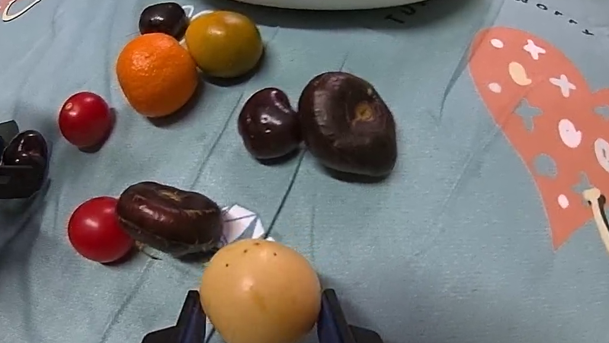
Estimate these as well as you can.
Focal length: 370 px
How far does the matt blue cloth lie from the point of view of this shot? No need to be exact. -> 14 centimetres.
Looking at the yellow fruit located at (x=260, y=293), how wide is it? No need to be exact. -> About 3 centimetres, judging by the image.
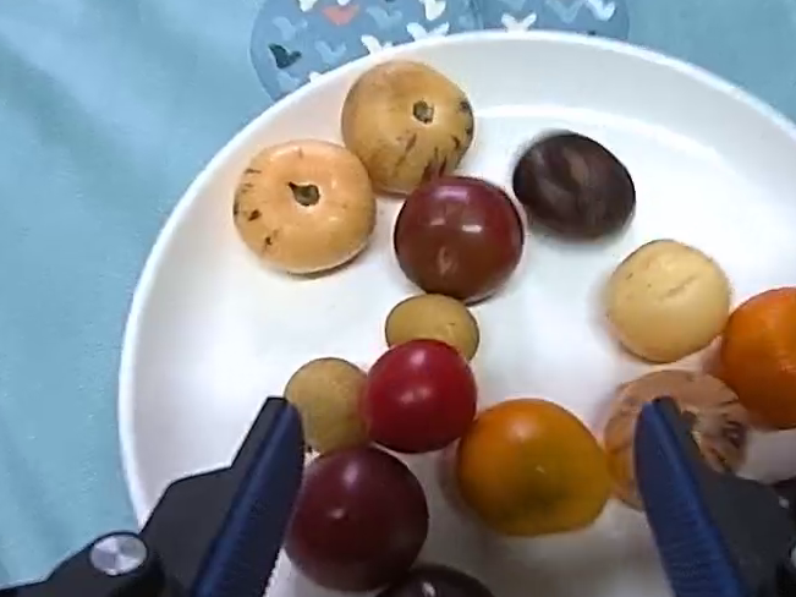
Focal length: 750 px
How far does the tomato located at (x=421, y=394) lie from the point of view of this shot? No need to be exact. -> 19 centimetres.
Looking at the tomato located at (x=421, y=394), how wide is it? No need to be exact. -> About 3 centimetres, judging by the image.
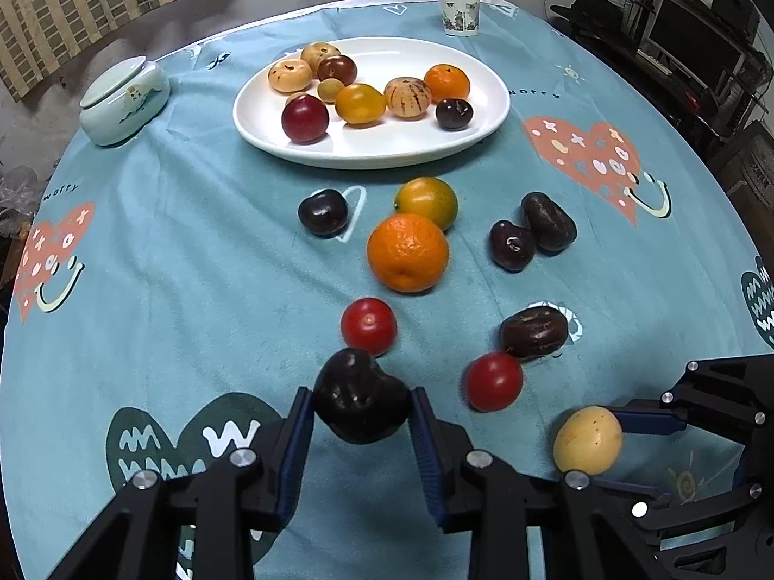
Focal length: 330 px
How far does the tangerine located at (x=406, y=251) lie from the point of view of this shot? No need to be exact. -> 17 centimetres.
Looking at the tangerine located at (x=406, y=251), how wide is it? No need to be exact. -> About 4 centimetres, judging by the image.
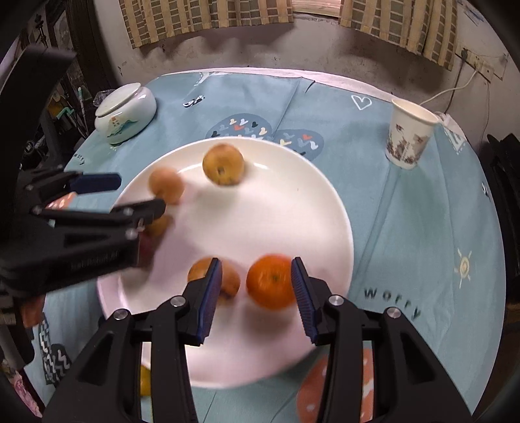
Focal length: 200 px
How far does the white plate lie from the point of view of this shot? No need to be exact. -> 20 centimetres.
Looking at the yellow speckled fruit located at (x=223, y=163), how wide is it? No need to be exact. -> About 5 centimetres, judging by the image.
